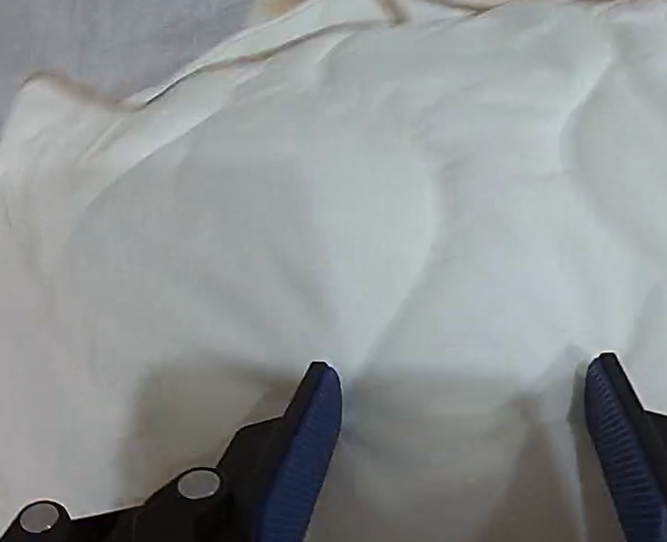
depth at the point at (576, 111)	15.0 centimeters
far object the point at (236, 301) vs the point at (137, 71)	the point at (137, 71)
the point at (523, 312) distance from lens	12.2 centimeters
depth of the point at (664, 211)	12.8 centimeters
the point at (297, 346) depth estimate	12.9 centimeters
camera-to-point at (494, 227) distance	13.3 centimeters
